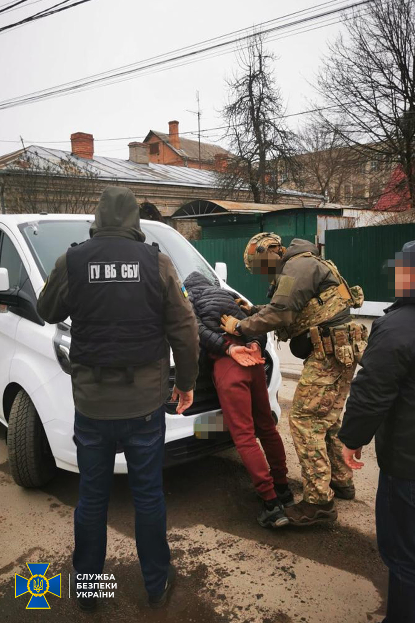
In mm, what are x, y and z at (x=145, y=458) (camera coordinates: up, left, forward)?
(-658, 279, 2145)

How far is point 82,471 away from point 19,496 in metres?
1.50

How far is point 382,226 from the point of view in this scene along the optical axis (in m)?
10.3

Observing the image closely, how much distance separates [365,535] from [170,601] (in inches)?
49.0

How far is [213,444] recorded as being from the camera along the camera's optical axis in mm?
3090

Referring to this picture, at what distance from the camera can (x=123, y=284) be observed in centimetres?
203

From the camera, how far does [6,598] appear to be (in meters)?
2.39

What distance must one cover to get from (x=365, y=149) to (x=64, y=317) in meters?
15.4

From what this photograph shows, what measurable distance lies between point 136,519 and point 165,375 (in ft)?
2.22

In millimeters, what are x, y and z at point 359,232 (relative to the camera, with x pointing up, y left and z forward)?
(1766, -3400, 10727)

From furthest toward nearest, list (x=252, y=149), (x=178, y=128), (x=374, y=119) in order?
1. (x=178, y=128)
2. (x=252, y=149)
3. (x=374, y=119)

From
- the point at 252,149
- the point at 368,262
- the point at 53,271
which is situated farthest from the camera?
the point at 252,149

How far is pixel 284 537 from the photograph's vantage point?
2.85m

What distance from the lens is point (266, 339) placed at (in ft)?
11.0

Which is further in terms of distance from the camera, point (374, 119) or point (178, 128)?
point (178, 128)

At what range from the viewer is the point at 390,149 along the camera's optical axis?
1486 cm

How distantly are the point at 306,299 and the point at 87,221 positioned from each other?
210 cm

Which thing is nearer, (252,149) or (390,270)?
(390,270)

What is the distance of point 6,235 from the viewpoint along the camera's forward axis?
3.76 m

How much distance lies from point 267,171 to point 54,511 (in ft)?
65.3

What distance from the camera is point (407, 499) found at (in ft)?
5.88

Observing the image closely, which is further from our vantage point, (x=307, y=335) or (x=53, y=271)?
(x=307, y=335)

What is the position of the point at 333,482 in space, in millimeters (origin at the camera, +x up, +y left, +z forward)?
(-1187, -873, 3320)
